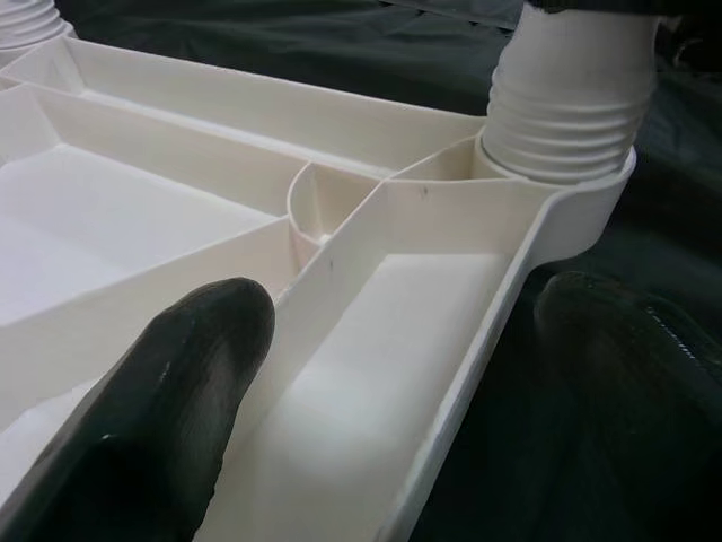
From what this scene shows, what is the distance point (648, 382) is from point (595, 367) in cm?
1.1

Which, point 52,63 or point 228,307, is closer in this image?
point 228,307

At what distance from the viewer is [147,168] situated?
0.256 meters

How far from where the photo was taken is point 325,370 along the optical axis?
0.511 ft

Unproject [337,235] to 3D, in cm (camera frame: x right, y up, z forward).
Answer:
(-1.0, 1.1, 16.5)

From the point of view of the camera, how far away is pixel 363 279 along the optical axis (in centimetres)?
18.2

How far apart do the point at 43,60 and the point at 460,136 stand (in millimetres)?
267

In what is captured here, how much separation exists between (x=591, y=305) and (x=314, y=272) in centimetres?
9.5

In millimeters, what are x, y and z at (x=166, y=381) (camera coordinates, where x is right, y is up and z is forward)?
(-27, -15, 61)

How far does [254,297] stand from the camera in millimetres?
93

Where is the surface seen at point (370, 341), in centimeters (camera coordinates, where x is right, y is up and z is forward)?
(0.2, -2.7, 16.4)

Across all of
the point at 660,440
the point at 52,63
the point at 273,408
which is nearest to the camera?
the point at 660,440

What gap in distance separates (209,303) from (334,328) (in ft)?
0.302

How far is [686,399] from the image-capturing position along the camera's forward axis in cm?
6.2

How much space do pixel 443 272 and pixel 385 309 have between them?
1.17 inches

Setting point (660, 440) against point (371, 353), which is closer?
point (660, 440)

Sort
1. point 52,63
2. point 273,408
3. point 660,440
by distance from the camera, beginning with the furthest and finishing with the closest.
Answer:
point 52,63
point 273,408
point 660,440

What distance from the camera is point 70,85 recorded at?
0.299 metres

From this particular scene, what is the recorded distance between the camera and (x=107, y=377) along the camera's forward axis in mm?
62

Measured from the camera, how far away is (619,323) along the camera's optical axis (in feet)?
0.244

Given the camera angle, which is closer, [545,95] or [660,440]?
[660,440]

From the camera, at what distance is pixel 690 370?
6.3 centimetres

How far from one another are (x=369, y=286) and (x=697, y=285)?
0.141 meters
